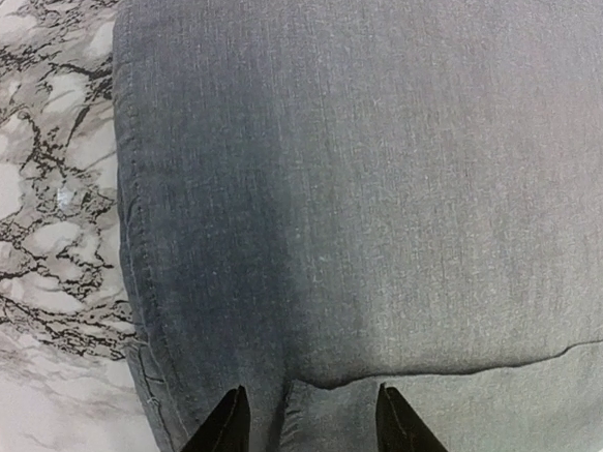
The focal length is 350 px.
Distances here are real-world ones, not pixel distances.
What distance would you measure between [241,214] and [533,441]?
164 millimetres

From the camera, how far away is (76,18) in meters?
0.097

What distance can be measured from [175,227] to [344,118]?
0.209 feet

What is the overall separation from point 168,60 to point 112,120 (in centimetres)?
2.7

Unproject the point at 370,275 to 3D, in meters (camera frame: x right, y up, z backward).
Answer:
(0.022, -0.016, -0.109)

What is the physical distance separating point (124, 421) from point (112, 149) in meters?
0.099

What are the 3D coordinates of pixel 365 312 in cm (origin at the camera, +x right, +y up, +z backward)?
(2.1, -2.8, -10.9)

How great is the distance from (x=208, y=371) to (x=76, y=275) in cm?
5.6

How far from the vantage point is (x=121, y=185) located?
10.2 centimetres

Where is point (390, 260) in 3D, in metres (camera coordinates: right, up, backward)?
(0.029, -0.011, -0.110)

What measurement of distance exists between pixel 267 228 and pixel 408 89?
6.6cm

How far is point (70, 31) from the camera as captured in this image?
3.81 inches

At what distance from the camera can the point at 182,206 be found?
104 mm

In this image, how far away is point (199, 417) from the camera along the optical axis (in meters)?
0.107

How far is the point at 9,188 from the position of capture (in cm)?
9.8

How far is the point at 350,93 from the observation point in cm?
10.7

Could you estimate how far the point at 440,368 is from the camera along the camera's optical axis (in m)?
0.113

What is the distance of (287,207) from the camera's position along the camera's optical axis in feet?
0.350
